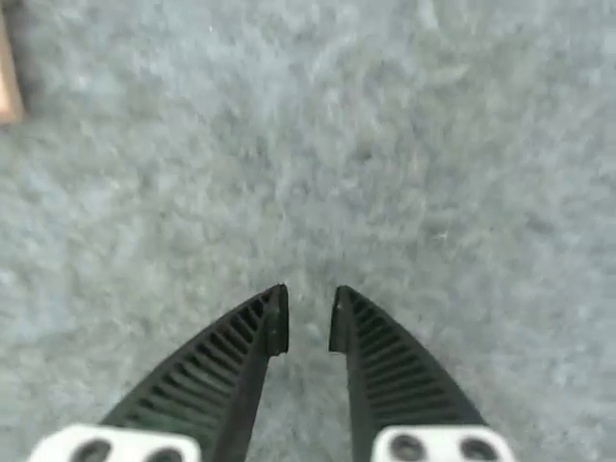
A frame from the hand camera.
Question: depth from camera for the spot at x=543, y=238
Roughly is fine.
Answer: 150 millimeters

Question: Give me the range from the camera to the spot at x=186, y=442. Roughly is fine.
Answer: 74 millimeters

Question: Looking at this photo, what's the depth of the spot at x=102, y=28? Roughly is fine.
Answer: 137 millimeters

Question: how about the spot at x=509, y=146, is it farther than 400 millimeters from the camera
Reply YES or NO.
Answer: NO

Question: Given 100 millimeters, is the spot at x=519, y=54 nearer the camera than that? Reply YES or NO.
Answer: NO

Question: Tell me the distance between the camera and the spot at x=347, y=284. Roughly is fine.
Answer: 141 millimeters

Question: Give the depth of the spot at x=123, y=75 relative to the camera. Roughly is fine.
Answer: 137 millimeters

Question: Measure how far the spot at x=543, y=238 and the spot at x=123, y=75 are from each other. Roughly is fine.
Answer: 148 millimeters

